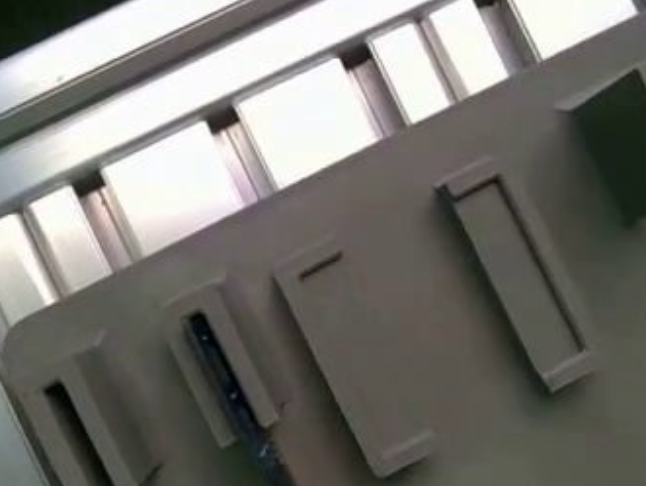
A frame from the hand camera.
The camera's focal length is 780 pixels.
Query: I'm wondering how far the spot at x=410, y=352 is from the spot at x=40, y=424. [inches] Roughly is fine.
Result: About 4 inches
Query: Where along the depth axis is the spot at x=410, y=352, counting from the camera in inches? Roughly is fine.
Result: About 8 inches
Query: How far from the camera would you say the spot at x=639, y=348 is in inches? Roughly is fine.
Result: About 8 inches
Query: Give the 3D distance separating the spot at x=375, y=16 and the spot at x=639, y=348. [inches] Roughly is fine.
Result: About 4 inches
